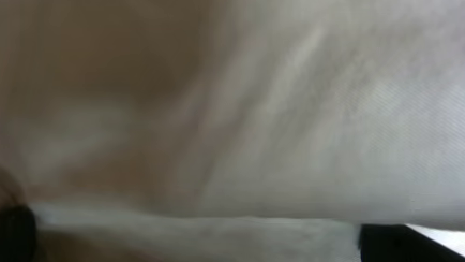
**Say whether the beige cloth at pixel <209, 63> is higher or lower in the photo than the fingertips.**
Higher.

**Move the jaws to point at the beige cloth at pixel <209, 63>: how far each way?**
0.003 meters to the right / 0.046 meters up.

